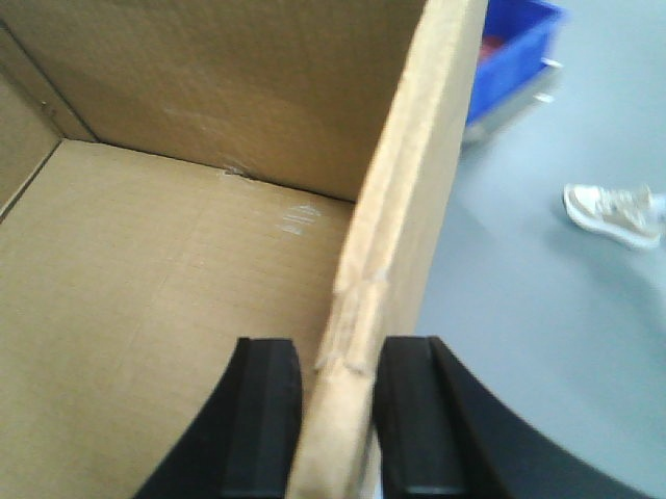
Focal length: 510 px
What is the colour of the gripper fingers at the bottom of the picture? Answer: Black or very dark grey
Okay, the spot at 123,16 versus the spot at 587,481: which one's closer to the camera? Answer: spot at 587,481
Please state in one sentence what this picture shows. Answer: The picture shows a close view into a brown cardboard box, with two dark gripper fingers positioned at its edge and a floor visible beyond it.
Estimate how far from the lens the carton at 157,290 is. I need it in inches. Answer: 12.2
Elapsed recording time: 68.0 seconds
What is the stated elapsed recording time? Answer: 68.0 seconds
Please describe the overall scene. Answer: Two dark gripper fingers are positioned at the edge of an open brown box whose visible interior appears empty. Beyond the box lies a smooth grey-blue floor, on which a light-coloured shoe can be seen at the right. A blurred blue object with something red inside it appears near the top right.
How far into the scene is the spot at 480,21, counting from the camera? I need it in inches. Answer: 7.2
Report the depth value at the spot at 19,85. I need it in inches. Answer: 14.2
